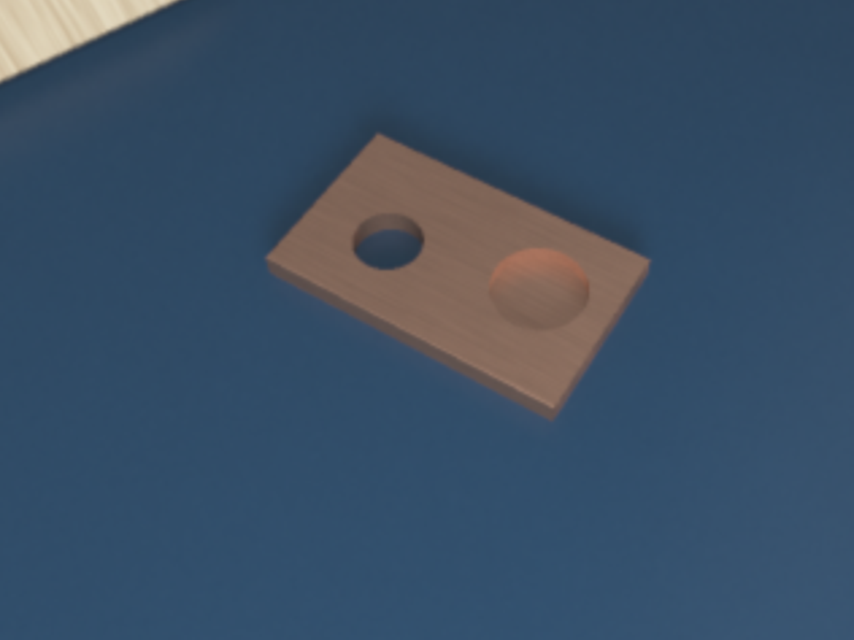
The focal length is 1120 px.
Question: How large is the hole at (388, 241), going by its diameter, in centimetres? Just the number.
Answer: 3

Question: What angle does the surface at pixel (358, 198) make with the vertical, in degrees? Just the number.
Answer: 90

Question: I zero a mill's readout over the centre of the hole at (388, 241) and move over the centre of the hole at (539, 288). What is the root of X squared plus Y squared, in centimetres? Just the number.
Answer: 6

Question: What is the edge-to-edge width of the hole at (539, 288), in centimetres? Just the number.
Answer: 4

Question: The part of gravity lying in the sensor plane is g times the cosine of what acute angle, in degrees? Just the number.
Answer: 56

